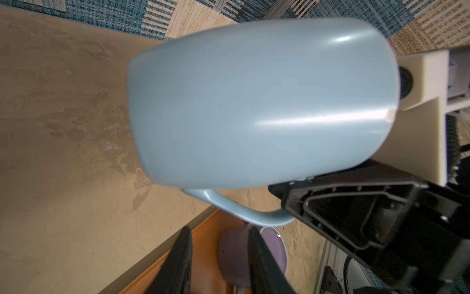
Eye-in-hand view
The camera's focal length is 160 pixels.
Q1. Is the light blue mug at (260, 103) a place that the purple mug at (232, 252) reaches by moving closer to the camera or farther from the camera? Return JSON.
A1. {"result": "closer"}

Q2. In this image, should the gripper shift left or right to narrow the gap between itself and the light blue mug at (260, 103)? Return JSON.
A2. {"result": "right"}

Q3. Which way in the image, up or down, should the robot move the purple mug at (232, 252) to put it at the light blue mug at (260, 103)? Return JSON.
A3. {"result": "up"}

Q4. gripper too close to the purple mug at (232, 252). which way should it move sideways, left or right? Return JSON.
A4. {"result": "left"}

